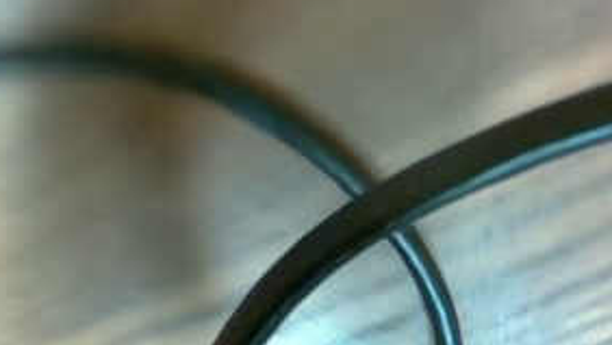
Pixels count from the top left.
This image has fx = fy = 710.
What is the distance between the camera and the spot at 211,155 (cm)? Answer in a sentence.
Seen from the camera, the spot at 211,155 lies at a depth of 12.1 centimeters.
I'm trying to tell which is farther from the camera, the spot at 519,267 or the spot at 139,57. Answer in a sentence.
Of the pair the spot at 519,267 and the spot at 139,57, the one farther out is the spot at 519,267.
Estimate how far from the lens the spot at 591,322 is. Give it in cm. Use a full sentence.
The distance between the camera and the spot at 591,322 comes out to 14.2 centimeters.
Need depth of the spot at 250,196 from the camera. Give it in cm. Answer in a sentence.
From the viewpoint of this photo, the spot at 250,196 is 12.5 centimeters away.
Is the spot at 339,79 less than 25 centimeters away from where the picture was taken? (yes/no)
Yes
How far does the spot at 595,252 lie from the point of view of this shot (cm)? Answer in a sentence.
The spot at 595,252 has a depth from the camera of 13.6 centimeters.
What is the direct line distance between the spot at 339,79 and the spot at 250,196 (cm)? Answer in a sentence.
The Euclidean distance from the spot at 339,79 to the spot at 250,196 measures 2.5 centimeters.
